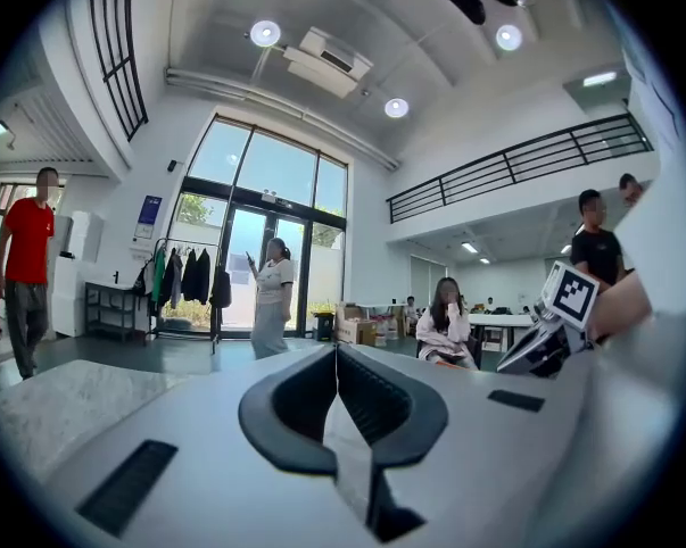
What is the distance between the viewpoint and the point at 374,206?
4192 millimetres

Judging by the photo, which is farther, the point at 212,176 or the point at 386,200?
the point at 386,200

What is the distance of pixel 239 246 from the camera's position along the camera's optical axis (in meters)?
2.610

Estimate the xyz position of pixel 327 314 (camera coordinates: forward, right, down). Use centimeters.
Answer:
(321.8, -30.1, 77.4)

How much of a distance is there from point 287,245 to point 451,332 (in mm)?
2911

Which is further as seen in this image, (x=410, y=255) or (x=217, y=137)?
(x=410, y=255)

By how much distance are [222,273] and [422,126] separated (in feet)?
18.551

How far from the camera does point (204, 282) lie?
183.3 cm

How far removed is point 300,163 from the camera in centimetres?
334.4

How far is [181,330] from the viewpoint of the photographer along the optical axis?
199.2 centimetres

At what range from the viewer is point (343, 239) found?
3.921m

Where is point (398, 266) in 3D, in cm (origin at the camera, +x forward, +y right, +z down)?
(460.3, 153.5, -19.7)

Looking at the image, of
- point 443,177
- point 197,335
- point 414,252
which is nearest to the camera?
point 197,335

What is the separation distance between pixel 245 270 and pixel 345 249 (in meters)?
2.149

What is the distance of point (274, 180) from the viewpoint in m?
2.981

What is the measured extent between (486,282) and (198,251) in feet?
29.274

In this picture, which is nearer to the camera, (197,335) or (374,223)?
(197,335)

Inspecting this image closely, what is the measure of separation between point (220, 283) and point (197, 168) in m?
2.125

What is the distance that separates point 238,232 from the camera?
259.7 centimetres

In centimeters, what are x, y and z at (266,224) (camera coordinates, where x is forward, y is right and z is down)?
(289.6, -139.6, -90.4)

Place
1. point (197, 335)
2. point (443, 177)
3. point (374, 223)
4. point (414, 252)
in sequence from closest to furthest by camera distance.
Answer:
point (197, 335) < point (443, 177) < point (374, 223) < point (414, 252)

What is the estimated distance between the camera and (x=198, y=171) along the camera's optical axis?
2.122 meters

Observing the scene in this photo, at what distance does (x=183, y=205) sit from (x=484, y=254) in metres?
8.142
